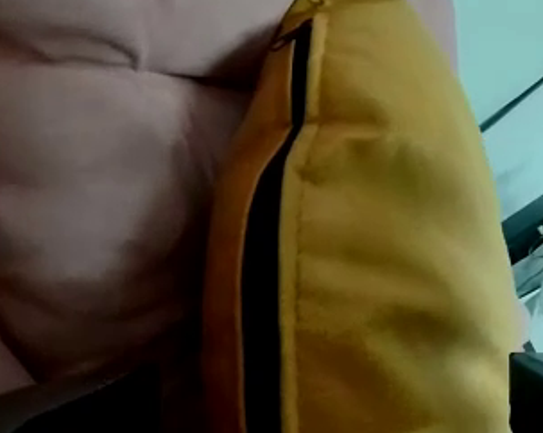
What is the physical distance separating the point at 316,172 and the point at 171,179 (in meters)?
0.07

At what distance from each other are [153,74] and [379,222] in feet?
0.42

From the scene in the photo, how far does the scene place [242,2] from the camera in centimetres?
13.0

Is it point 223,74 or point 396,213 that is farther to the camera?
point 223,74

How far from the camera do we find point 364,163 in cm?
9.7

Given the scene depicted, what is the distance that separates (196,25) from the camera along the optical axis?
0.12 meters

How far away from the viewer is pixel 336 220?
9.1cm

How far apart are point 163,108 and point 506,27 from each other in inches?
46.19

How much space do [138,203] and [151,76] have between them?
0.06 m

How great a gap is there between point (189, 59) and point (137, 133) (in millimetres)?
53

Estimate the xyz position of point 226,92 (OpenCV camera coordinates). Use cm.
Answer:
(-3.0, -7.8, 16.7)

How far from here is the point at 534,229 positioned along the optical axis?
122.1cm

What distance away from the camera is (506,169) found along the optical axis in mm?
1257

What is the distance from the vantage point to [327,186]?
96 mm

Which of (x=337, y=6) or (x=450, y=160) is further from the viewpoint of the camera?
(x=337, y=6)

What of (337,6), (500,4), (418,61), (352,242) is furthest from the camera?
(500,4)

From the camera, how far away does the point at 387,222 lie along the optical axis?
0.09m

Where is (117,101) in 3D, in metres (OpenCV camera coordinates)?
(-0.066, -0.048, 0.108)

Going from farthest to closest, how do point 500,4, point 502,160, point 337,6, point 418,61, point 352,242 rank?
point 502,160
point 500,4
point 337,6
point 418,61
point 352,242

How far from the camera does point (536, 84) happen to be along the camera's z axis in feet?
3.25

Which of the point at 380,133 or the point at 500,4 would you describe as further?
the point at 500,4

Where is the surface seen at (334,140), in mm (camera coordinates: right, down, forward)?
(24, -30, 102)
